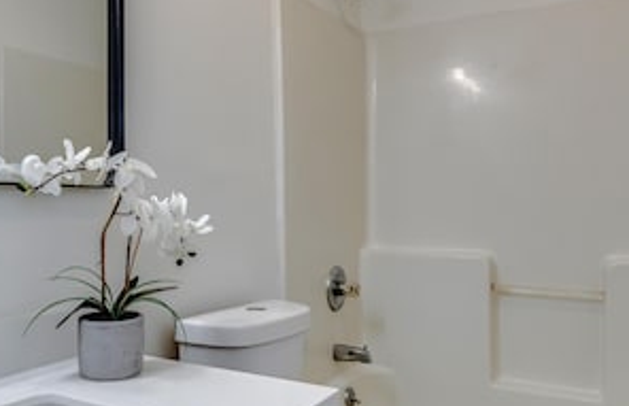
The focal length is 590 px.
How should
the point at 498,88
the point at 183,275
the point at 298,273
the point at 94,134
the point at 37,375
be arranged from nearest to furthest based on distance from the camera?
the point at 37,375 → the point at 94,134 → the point at 183,275 → the point at 298,273 → the point at 498,88

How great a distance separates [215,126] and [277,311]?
1.70ft

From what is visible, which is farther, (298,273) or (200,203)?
(298,273)

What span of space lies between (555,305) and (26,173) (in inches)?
73.9

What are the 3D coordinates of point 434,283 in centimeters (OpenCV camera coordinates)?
(45, 32, 235)

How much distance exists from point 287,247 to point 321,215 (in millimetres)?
291

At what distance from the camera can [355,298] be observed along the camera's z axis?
241 cm

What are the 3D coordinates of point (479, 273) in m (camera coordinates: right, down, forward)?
(0.60, 0.27, 2.28)

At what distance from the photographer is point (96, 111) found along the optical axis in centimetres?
119

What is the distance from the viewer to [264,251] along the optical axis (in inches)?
70.8

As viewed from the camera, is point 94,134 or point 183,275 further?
point 183,275

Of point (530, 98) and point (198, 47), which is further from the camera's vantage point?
point (530, 98)

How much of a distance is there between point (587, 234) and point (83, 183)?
69.1 inches

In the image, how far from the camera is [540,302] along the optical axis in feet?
7.36

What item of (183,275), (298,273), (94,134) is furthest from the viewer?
(298,273)

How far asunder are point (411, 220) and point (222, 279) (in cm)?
109

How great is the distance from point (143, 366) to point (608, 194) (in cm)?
176

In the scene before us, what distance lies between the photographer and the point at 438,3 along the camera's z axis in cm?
245

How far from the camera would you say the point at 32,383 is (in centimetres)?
95

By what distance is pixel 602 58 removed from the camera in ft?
7.26

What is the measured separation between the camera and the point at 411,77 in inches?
97.7

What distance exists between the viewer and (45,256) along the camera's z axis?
1.06 m

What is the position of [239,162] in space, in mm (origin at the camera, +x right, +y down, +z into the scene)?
(-222, -112, 1689)
